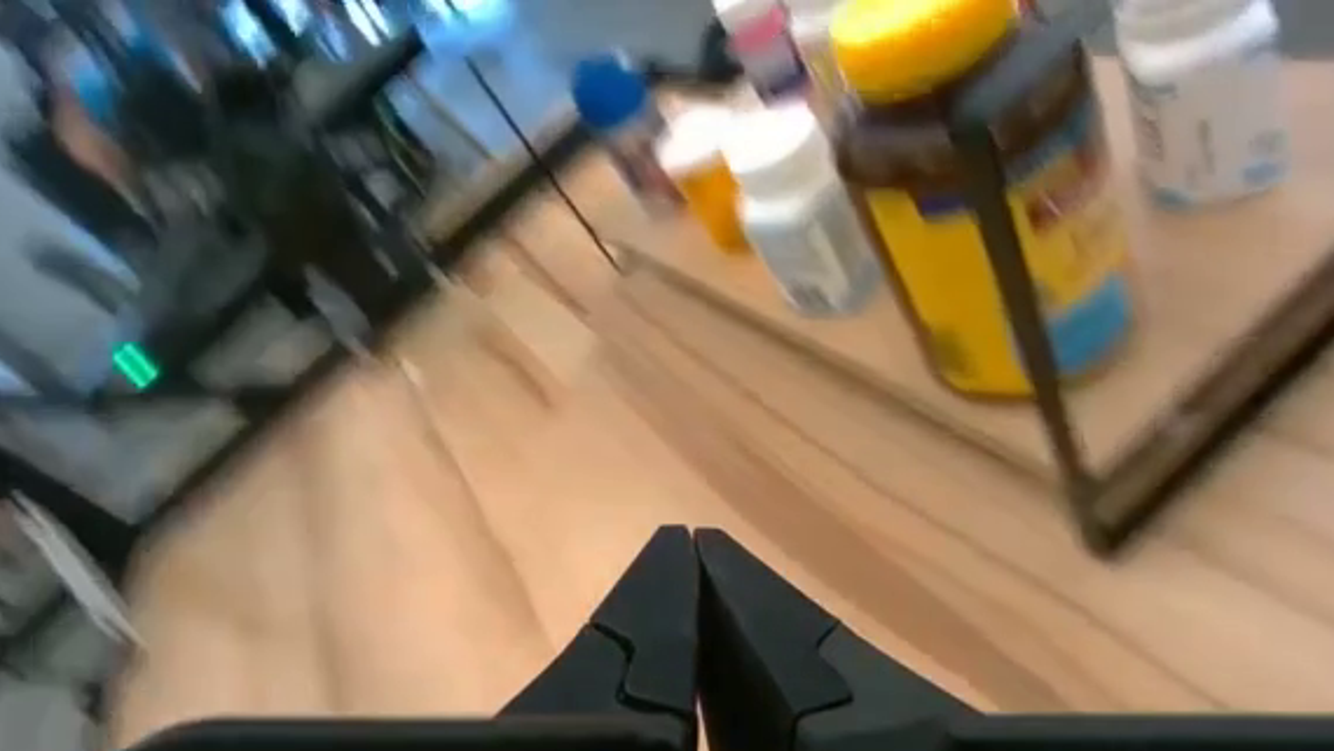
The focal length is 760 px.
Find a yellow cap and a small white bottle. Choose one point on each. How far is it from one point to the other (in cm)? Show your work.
Yellow cap: pixel (909, 43), depth ≈ 19.3 cm
Small white bottle: pixel (1201, 59), depth ≈ 23.6 cm
Offset across the image ≈ 11.0 cm
Depth offset = 23.6 - 19.3 = 4.3 cm
Distance = √(offset across the image² + depth offset²) = √(11.0² + 4.3²) = 11.8 cm
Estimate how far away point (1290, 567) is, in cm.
23.1
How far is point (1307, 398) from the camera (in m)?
0.26
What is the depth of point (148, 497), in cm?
80.2
